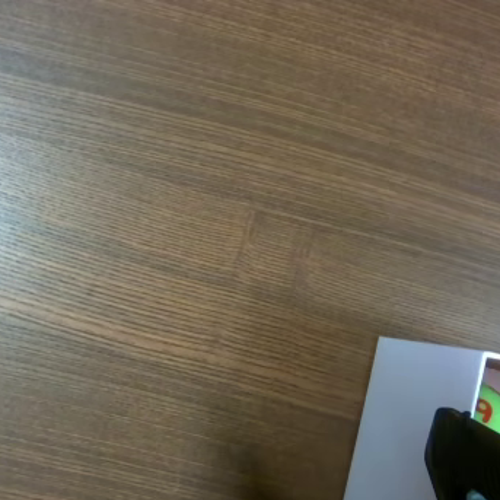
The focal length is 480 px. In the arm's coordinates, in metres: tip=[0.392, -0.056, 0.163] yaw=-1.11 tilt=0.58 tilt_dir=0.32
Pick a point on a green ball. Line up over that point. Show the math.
Green ball: at (496, 413)
Where the gripper would land: (172, 359)
Gap right in the picture ≈ 0.150 m
Gap up in the picture ≈ -0.021 m
Picture right, in the arm's axes = (cos(yaw), sin(yaw)) = (cos(-1.11), sin(-1.11)) = (0.445, -0.896)
Picture up, in the arm's axes = (-sin(yaw), cos(yaw)) = (0.896, 0.445)
Move = gap right * picture right + gap up * picture up = 0.150 * (0.445, -0.896) + (-0.021) * (0.896, 0.445) = (0.048, -0.144) m
Target = tip + move = (0.392, -0.056) + (0.048, -0.144) = (0.440, -0.200) m
Distance to move = sqrt(0.048^2 + (-0.144)^2) = 0.152 m
Lined up before moving (within 0.02 m)? 0.152 >= 0.02, so no
